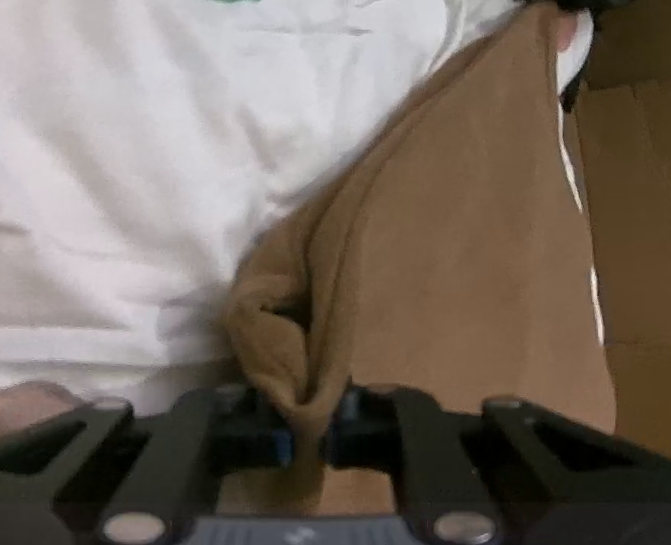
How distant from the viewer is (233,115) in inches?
5.95

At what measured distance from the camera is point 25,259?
0.359 ft

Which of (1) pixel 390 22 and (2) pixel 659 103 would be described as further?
(2) pixel 659 103

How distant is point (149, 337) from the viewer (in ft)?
0.446

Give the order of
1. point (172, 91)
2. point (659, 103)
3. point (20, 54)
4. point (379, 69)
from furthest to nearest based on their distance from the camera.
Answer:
point (659, 103) → point (379, 69) → point (172, 91) → point (20, 54)

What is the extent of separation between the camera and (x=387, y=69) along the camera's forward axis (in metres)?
0.218

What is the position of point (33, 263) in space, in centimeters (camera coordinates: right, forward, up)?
(-6.6, 11.1, 0.1)

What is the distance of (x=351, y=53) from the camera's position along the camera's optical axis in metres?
0.197

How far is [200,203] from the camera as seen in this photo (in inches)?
5.66

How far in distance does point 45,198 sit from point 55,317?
0.089 feet

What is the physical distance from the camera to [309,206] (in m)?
0.171

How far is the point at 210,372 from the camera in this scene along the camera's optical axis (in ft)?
0.485

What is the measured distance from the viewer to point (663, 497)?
0.063 meters

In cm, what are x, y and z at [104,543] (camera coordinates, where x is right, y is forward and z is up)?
(-2.7, 5.8, -3.3)

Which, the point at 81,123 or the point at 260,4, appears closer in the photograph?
the point at 81,123

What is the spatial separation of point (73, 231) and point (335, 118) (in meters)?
0.099

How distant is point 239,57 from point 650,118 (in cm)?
58.4

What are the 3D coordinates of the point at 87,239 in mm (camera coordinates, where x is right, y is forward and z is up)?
(-57, 121, 7)

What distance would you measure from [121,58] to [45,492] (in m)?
0.104

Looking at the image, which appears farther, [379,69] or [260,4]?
[379,69]

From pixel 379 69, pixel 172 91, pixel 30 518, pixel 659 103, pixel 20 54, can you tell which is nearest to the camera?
pixel 30 518

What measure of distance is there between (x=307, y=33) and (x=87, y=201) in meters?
0.099

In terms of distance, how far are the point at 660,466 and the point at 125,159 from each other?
0.419ft
